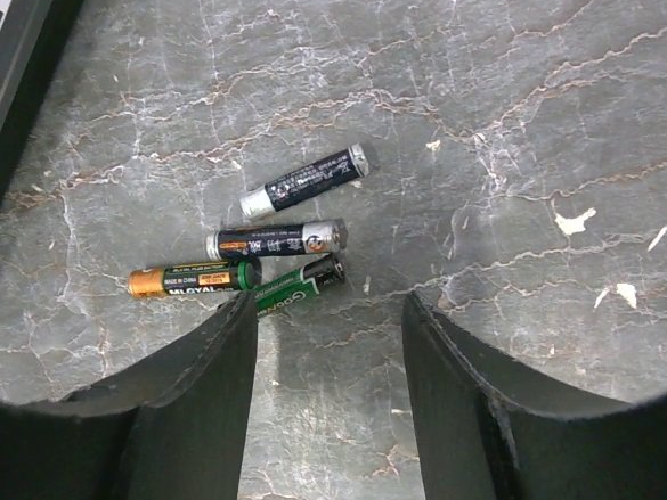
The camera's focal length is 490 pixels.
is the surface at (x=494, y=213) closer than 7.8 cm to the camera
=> no
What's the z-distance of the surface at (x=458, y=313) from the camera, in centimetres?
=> About 15.1 cm.
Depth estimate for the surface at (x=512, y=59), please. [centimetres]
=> About 14.2 cm from the camera.
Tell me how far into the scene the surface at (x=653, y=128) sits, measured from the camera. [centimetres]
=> The surface at (x=653, y=128) sits about 13.5 cm away.
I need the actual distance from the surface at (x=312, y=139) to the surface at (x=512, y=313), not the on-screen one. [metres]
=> It comes to 0.082 m.
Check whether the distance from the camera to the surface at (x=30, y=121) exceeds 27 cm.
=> no
